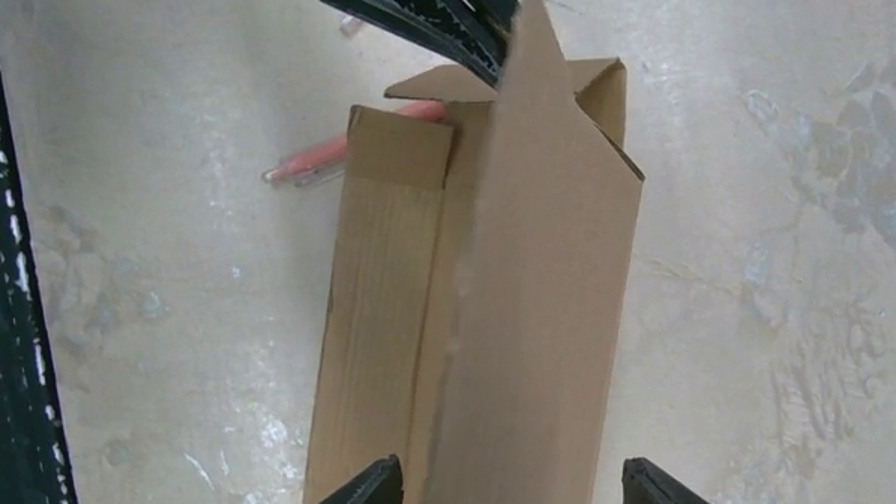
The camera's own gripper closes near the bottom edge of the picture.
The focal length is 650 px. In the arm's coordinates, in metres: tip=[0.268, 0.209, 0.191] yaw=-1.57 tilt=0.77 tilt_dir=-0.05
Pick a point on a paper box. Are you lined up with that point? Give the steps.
Paper box: at (432, 284)
Going straight down, the gripper lands at: (493, 420)
Gap right in the picture: about -0.030 m
Gap up in the picture: about 0.067 m
Picture right, in the arm's axes = (cos(yaw), sin(yaw)) = (cos(-1.57), sin(-1.57)) = (0.001, -1.000)
Picture up, in the arm's axes = (-sin(yaw), cos(yaw)) = (1.000, 0.001)
Move = gap right * picture right + gap up * picture up = -0.030 * (0.001, -1.000) + 0.067 * (1.000, 0.001) = (0.067, 0.030) m
Target = tip + move = (0.268, 0.209) + (0.067, 0.030) = (0.335, 0.239) m
Length of the move = sqrt(0.067^2 + 0.030^2) = 0.073 m
Lined up (within 0.02 m)? 0.073 >= 0.02, so no
